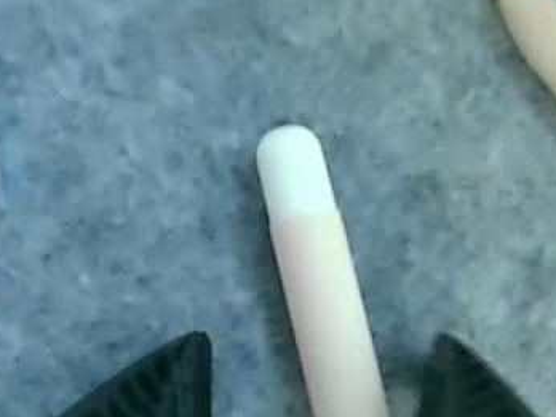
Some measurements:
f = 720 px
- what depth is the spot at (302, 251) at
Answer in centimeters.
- It's roughly 11.7 cm from the lens.
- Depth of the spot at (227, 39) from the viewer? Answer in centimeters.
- Somewhere near 12.4 cm.
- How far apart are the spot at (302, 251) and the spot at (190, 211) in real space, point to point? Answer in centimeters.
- Approximately 2.0 cm.
